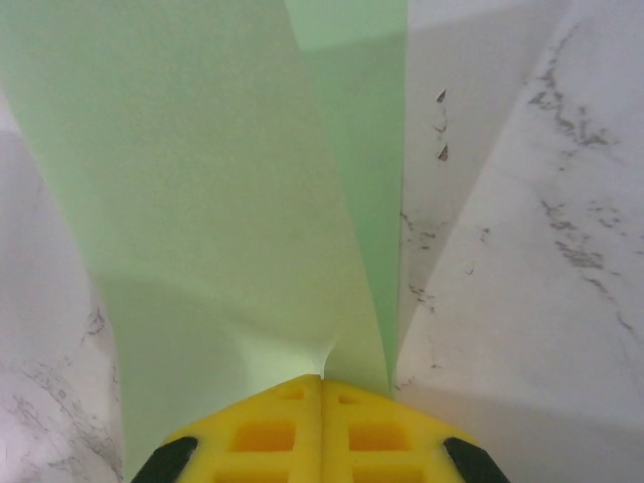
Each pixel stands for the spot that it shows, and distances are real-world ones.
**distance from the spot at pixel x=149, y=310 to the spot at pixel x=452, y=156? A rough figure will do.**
88 mm

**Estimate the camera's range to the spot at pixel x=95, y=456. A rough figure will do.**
136 mm

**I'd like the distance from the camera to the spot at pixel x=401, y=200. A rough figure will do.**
69 mm

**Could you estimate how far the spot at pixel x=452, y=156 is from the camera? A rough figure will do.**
64 mm

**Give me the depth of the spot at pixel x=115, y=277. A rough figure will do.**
113 mm

